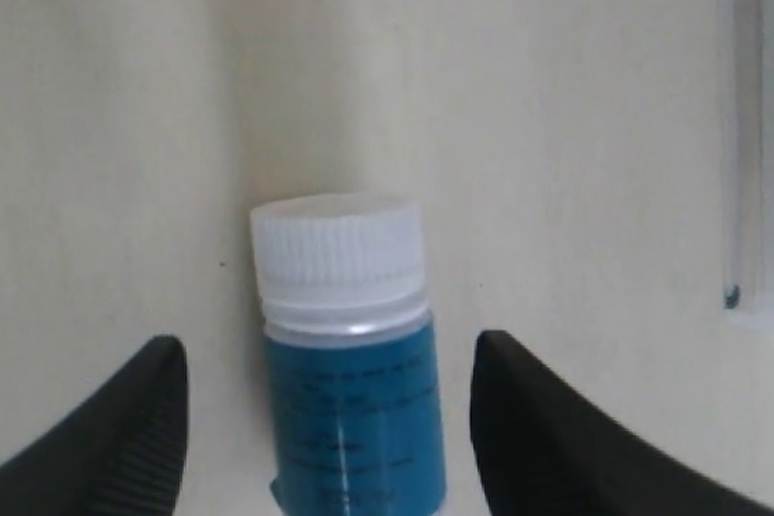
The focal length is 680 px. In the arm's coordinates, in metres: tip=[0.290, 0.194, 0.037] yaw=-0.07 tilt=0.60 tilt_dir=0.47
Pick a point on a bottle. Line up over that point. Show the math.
Bottle: pixel (352, 423)
Where the gripper would land: (284, 352)
Error right in the image ≈ 0.010 m
Error up in the image ≈ -0.013 m
Image right, in the arm's axes = (cos(yaw), sin(yaw)) = (cos(-0.07), sin(-0.07)) = (0.998, -0.070)
Image up, in the arm's axes = (-sin(yaw), cos(yaw)) = (0.070, 0.998)
Move = error right · image right + error up · image up = 0.010 · (0.998, -0.070) + (-0.013) · (0.070, 0.998) = (0.009, -0.014) m
New position = tip + move = (0.290, 0.194) + (0.009, -0.014) = (0.299, 0.180) m
Distance to move = √(0.009² + (-0.014)²) = 0.017 m
Already lined up (within 0.02 m)? 0.017 < 0.02, so yes
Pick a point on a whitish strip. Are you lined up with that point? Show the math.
Whitish strip: pixel (745, 100)
Where the gripper would land: (284, 352)
Error right in the image ≈ 0.192 m
Error up in the image ≈ 0.063 m
Image right, in the arm's axes = (cos(yaw), sin(yaw)) = (cos(-0.07), sin(-0.07)) = (0.998, -0.070)
Image up, in the arm's axes = (-sin(yaw), cos(yaw)) = (0.070, 0.998)
Move = error right · image right + error up · image up = 0.192 · (0.998, -0.070) + 0.063 · (0.070, 0.998) = (0.196, 0.049) m
New position = tip + move = (0.290, 0.194) + (0.196, 0.049) = (0.486, 0.243) m
Distance to move = √(0.196² + 0.049²) = 0.202 m
Lined up (within 0.02 m)? 0.202 ≥ 0.02, so no
